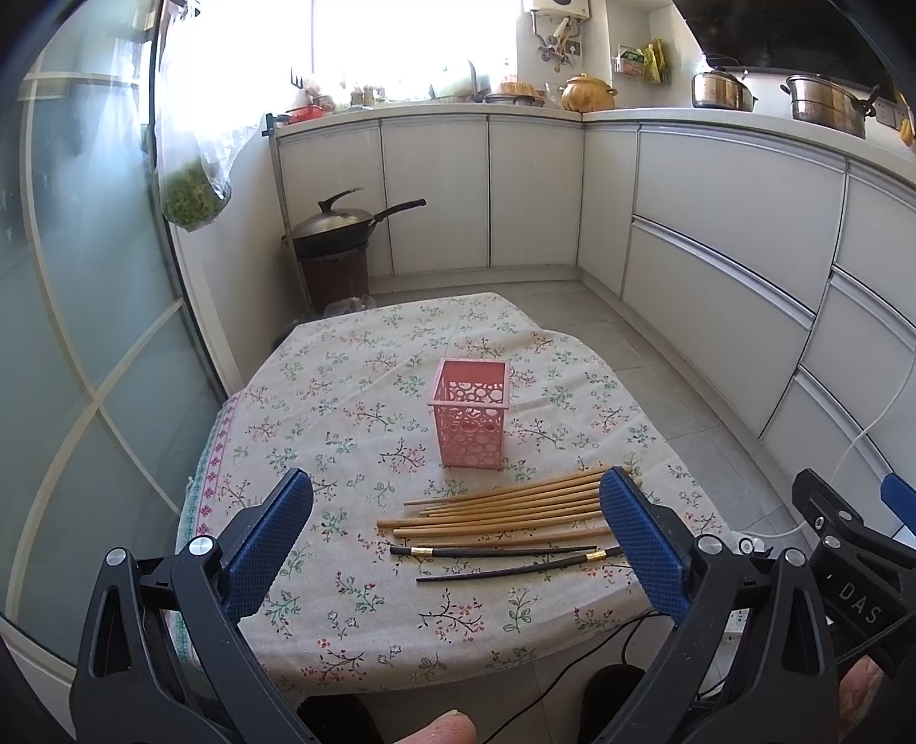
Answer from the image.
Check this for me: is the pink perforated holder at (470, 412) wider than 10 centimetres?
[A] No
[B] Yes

[A]

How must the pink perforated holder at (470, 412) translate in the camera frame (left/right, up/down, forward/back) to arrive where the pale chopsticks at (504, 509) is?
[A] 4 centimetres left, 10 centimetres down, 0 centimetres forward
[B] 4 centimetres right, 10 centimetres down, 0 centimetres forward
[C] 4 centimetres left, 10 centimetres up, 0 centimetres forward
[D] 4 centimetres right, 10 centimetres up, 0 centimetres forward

[B]

